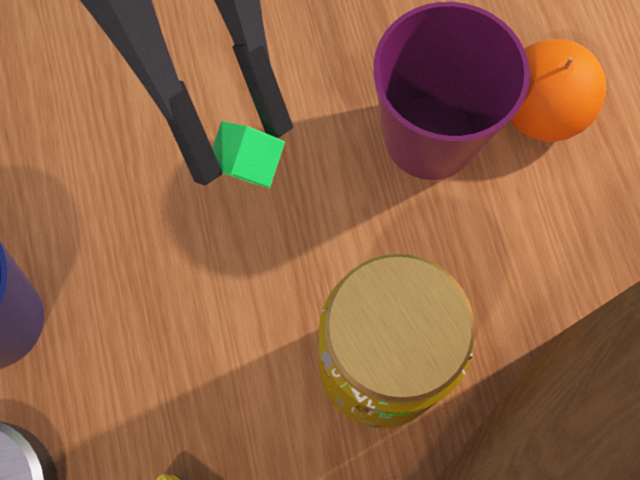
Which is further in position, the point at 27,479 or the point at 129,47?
the point at 27,479

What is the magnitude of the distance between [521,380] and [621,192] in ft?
0.486

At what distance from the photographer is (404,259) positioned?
37.3cm

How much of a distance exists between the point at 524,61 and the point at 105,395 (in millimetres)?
312

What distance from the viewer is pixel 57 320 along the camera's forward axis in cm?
49.6

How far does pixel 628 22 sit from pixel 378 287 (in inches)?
12.45

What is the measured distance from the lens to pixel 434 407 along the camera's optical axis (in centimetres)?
48.0

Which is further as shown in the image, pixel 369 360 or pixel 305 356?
pixel 305 356

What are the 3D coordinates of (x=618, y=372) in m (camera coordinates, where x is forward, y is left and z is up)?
(0.251, -0.093, -0.041)

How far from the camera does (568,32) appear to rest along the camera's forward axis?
555mm

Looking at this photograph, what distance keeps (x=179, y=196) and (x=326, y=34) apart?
0.500 feet

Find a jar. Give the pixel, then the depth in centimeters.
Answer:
[394,340], 36.2 centimeters

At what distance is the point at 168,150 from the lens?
1.738ft

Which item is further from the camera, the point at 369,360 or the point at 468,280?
the point at 468,280

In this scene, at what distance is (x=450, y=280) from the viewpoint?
370mm

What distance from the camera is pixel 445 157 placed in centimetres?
46.7

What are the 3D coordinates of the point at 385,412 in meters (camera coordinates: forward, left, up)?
(0.376, -0.031, -0.081)

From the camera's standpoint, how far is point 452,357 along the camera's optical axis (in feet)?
1.179
